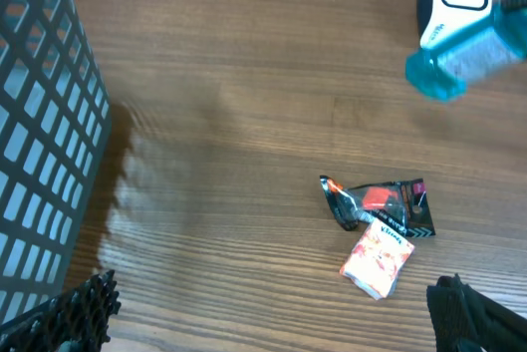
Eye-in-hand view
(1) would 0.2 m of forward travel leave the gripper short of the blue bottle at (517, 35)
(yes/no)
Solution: Yes
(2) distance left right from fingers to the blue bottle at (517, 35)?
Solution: 22.6 cm right
